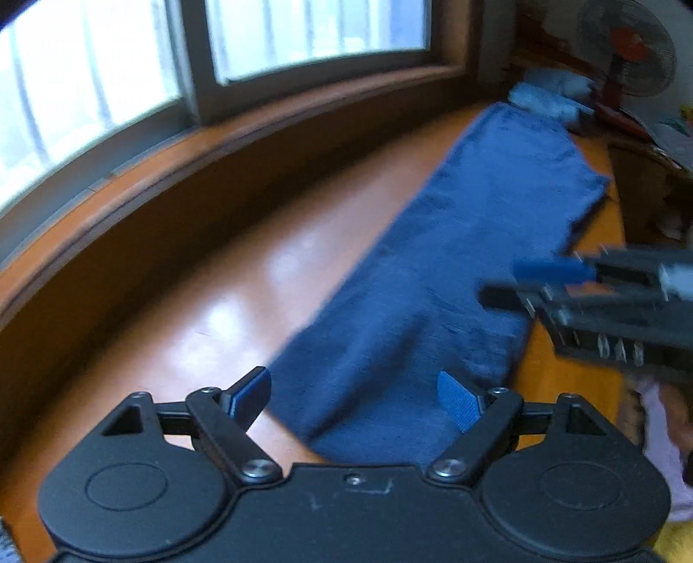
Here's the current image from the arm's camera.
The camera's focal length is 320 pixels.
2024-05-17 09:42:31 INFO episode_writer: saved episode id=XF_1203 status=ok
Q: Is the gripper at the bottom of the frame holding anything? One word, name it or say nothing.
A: Nothing
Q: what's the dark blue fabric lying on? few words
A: a shiny wooden surface
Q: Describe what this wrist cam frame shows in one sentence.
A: A black gripper with blue finger pads is over a dark blue piece of fabric laid on a shiny wooden surface by a window, with a second gripper at the right and a fan in the background.
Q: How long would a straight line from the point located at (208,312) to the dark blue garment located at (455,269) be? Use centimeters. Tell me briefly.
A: Around 22.8cm, point to point.
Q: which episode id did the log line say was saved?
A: The saved episode id is XF_1203.
